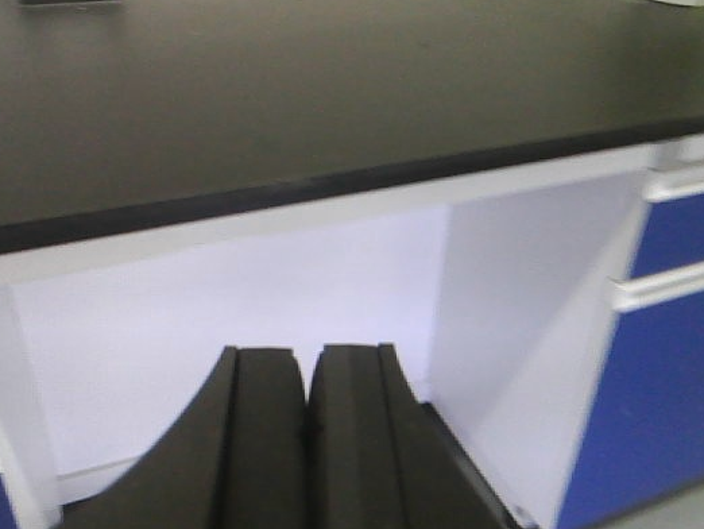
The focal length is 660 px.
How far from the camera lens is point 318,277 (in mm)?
1086

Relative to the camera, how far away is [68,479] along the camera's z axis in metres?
1.092

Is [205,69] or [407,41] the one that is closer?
[205,69]

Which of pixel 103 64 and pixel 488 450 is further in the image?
pixel 488 450

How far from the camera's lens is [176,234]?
0.502m

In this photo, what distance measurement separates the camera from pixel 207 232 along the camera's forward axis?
1.687ft

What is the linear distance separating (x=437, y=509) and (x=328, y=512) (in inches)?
0.51

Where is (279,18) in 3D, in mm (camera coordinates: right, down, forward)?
(-102, -352, 931)

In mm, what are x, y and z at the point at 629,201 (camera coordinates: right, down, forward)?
(307, -71, 764)

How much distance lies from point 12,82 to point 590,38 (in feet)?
2.339

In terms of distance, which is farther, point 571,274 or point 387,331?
point 387,331

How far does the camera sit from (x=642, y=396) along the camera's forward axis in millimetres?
963

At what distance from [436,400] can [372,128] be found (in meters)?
0.816

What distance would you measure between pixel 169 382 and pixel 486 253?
0.542 metres

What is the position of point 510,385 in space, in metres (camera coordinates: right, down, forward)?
(0.243, 0.185, 1.063)

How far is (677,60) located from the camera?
0.831 meters

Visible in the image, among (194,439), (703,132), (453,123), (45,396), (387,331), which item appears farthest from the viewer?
(387,331)

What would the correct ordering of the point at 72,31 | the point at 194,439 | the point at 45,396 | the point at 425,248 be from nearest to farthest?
1. the point at 194,439
2. the point at 72,31
3. the point at 45,396
4. the point at 425,248

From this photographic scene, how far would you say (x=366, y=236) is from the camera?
1.081 metres

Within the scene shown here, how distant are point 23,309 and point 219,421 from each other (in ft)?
2.961

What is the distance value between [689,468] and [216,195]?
0.997 m

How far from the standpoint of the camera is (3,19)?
85.8 centimetres

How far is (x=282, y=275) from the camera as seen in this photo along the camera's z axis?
41.45 inches
